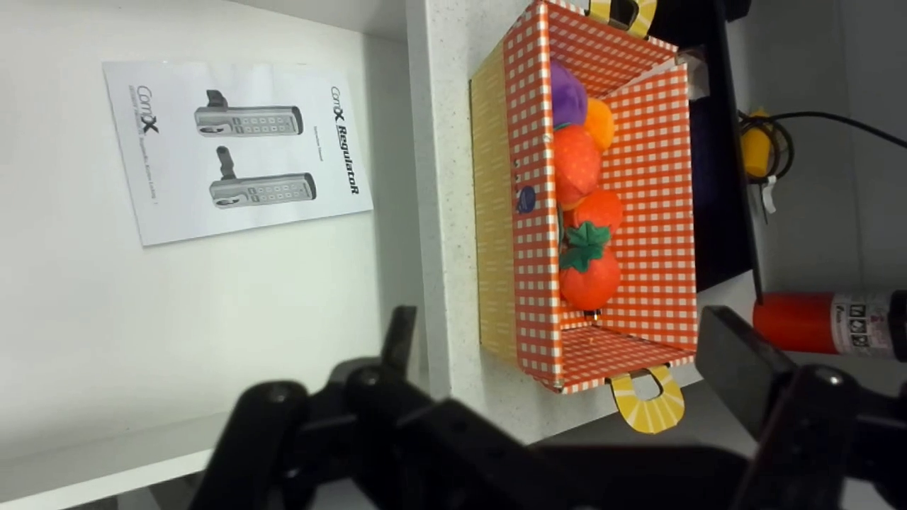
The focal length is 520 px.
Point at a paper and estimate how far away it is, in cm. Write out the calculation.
Location: (241, 146)
Endpoints: (122, 155), (354, 117)
Span in pixels = √((354 - 122)² + (155 - 117)²) = 235 px
True span ≈ 20.3 cm
Distance from the camera = focal length · true span / span in pixels = 520 · 20.3 / 235 = 44.9 cm
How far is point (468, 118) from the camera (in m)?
0.418
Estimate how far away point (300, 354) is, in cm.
47.9
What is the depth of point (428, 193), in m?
0.412
